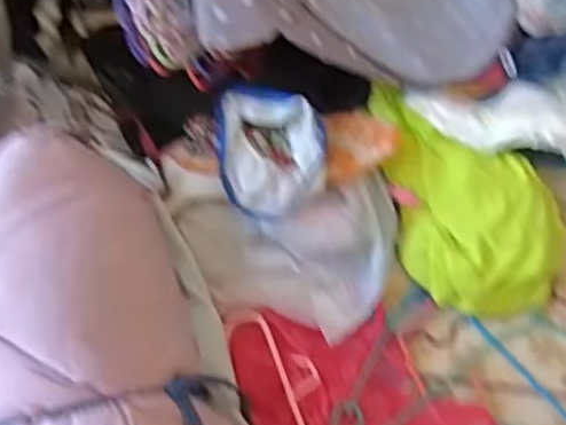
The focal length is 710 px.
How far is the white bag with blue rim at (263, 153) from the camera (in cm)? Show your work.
Edge pixels: (270, 89), (270, 220)
Actual span ≈ 10.9 cm
Apparent span = 220 − 89 = 131 px
Depth = focal length × actual span ÷ apparent span = 710 × 10.9 ÷ 131 = 59.1 cm
